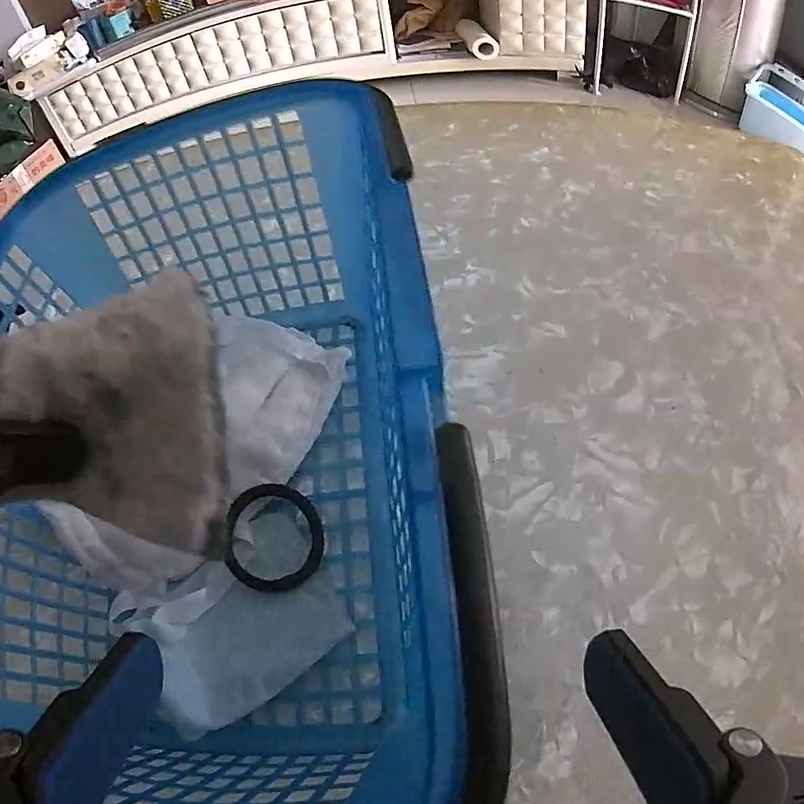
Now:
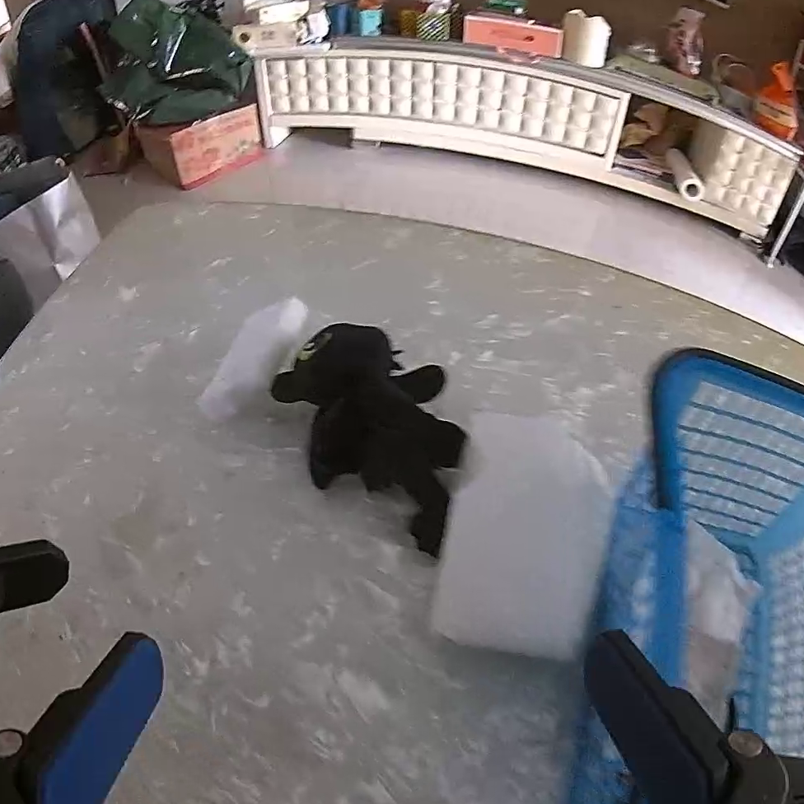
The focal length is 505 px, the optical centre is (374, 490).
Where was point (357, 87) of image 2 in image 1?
[133, 85]
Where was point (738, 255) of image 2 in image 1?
[562, 94]
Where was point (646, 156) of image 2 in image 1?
[433, 36]
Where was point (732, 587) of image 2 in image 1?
[291, 365]
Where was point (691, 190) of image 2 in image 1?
[485, 49]
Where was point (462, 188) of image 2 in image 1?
hidden
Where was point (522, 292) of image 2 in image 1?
hidden
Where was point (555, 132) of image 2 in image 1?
[327, 48]
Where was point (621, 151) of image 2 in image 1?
[405, 41]
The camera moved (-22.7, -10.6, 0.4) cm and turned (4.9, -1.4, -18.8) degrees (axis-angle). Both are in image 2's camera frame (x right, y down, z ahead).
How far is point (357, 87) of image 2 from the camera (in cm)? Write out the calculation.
Same point in image 1: (133, 85)
Lens distortion: too large to triangulate
Depth ~ 111.3 cm
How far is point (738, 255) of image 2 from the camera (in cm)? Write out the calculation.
Same point in image 1: (562, 94)
Lens distortion: too large to triangulate
Depth ~ 111.9 cm
